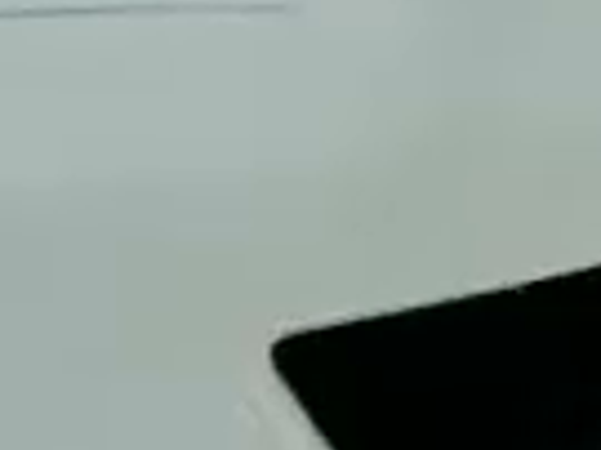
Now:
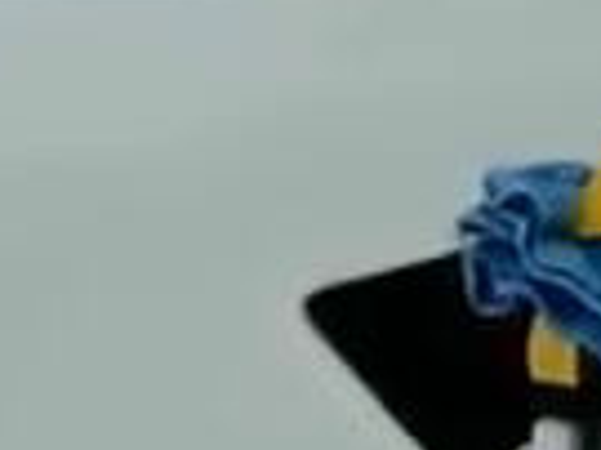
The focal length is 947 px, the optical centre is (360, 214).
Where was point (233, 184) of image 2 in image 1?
[227, 230]
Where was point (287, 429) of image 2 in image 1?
out of view
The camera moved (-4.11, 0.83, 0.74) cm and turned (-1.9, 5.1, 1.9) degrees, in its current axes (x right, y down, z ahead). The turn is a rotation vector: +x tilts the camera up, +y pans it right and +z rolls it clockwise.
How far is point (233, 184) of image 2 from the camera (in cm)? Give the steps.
In image 1: (227, 230)
Lens distortion: small
With the camera's turn undone = (227, 230) rotated by (1.9, -5.1, -1.9) degrees = (140, 204)
Parallax in x = 140 - 233 = -93 px
Pixels from centre = 140 - 360 = -220 px
Depth = (focal length * move right - pixels from centre * move ahead) / parallax = (947 * (-4.11) - (-220) * 0.74) / (-93) = (-3892.17 - (-162.8)) / (-93) = -3729.37 / (-93) = 40.1 cm
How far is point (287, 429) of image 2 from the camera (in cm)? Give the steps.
In image 1: out of view, so can't triangulate
Estimated depth: about 28.3 cm
